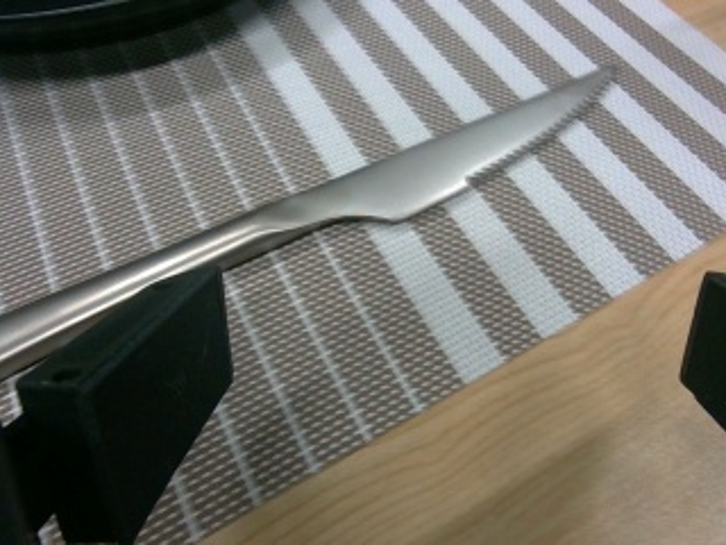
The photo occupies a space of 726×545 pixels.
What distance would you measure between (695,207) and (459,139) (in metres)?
0.071

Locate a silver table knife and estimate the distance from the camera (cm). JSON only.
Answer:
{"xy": [361, 205], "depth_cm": 13.3}

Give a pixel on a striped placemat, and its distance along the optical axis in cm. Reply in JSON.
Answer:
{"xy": [475, 282], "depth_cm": 12.5}

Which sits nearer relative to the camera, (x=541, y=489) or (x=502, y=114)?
(x=541, y=489)

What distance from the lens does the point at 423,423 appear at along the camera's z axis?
0.355 ft

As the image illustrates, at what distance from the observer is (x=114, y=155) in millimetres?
151

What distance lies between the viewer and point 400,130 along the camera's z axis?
0.498 feet

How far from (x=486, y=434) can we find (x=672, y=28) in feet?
0.554

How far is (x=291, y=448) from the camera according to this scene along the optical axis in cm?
10.7

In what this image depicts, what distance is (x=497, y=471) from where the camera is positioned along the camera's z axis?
102 millimetres

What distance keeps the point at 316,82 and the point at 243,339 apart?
0.090m

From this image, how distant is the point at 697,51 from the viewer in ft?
0.546

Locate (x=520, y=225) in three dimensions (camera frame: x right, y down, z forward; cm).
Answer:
(4.4, -1.3, 13.3)

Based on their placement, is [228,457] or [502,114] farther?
[502,114]

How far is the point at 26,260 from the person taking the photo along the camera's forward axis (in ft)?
0.442

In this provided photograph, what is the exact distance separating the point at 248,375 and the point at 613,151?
4.85 inches

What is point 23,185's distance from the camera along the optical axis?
0.147 m

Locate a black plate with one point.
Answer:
(66, 10)

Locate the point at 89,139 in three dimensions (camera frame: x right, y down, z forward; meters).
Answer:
(-0.081, -0.040, 0.155)
